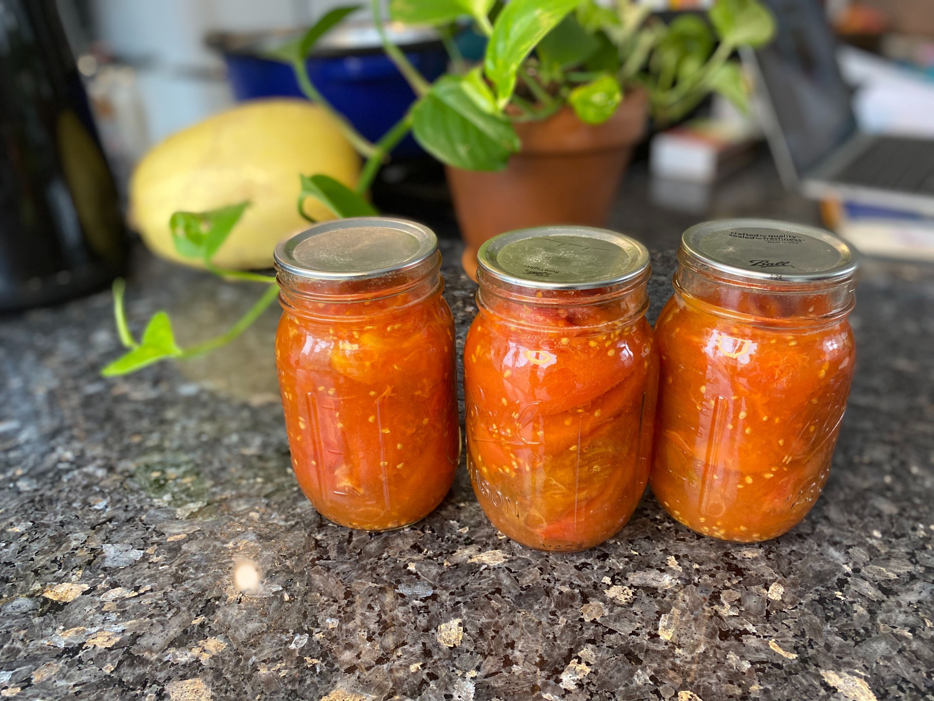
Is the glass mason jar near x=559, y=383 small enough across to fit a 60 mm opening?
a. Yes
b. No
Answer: b
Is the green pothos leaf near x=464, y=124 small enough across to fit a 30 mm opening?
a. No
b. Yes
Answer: a
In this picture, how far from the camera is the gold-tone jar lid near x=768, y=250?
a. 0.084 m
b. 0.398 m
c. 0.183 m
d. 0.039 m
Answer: b
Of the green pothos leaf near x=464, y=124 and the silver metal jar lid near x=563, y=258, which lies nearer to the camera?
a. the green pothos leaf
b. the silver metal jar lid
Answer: b
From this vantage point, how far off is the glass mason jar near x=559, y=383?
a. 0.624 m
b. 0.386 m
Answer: b
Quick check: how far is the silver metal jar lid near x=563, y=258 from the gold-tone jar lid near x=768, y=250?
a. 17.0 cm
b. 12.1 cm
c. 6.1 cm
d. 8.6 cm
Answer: d
